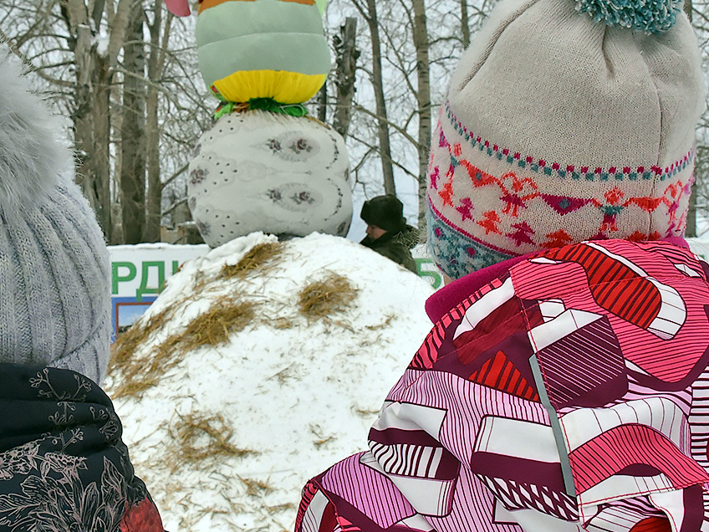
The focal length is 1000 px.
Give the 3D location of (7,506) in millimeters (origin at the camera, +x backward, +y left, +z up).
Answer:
(-984, 347, -240)

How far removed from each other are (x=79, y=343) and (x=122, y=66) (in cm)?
1205

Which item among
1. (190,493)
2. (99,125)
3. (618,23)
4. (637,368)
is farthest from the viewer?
(99,125)

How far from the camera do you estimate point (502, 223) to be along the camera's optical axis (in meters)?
1.20

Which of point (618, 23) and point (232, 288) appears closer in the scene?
point (618, 23)

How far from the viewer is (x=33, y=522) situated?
99 cm

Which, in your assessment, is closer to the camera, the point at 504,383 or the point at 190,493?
the point at 504,383

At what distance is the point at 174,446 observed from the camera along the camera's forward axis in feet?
15.2

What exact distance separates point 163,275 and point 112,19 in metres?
4.01

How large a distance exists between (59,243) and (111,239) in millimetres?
12693

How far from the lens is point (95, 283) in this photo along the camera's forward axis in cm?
126

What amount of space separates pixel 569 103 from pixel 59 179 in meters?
0.63

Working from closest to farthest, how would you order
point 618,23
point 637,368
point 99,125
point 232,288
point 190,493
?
point 637,368 < point 618,23 < point 190,493 < point 232,288 < point 99,125

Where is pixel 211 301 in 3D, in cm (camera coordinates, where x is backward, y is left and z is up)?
(-545, 79, -19)

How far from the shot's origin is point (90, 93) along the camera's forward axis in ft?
36.7

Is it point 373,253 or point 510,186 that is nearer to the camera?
point 510,186

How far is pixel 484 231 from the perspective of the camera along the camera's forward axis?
123 centimetres

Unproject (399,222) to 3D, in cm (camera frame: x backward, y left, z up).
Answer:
(-706, -31, 30)

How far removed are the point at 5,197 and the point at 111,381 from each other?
4.42 meters

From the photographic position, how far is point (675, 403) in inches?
34.8

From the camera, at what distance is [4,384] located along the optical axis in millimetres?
1037

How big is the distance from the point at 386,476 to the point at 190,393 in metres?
3.95

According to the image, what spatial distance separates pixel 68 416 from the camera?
108 cm
